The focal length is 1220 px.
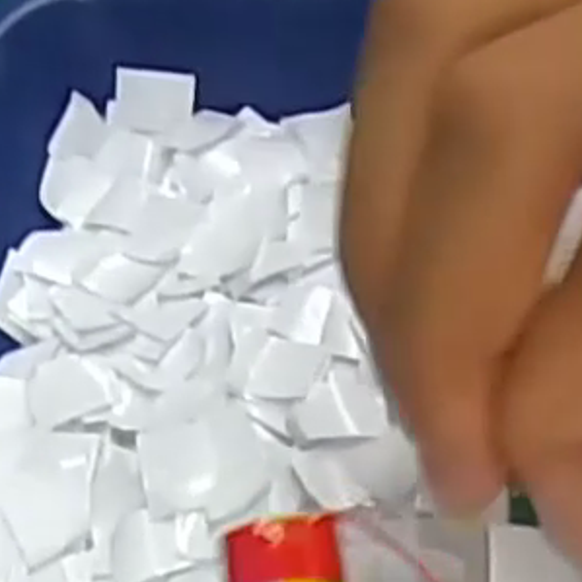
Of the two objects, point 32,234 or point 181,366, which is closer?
point 181,366

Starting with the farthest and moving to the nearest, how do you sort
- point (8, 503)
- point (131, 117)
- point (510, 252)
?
point (131, 117)
point (8, 503)
point (510, 252)

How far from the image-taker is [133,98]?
32.3cm

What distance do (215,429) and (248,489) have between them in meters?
0.018

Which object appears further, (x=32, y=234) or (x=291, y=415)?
(x=32, y=234)

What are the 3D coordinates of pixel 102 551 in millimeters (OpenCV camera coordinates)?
(-39, 54, 253)

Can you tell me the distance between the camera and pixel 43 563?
0.251 meters

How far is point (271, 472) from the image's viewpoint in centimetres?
25.1

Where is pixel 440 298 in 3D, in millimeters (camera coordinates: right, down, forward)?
(17, 1, 134)

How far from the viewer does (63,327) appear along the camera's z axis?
0.288 m

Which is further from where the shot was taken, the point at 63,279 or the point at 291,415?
the point at 63,279

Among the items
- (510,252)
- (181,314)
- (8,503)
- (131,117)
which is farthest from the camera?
(131,117)

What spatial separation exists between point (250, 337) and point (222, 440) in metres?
0.024

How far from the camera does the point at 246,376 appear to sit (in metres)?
0.264

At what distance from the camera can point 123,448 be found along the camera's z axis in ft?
0.857

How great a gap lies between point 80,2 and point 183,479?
0.435 ft

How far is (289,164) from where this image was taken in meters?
0.309

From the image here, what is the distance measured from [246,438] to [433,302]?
12.9 cm

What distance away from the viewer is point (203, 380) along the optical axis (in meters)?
0.273

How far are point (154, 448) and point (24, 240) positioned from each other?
0.072 metres

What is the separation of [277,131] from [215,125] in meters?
0.017

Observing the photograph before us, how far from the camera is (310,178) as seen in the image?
305mm

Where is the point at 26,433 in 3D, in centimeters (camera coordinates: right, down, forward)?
(-5.8, 3.1, 26.9)
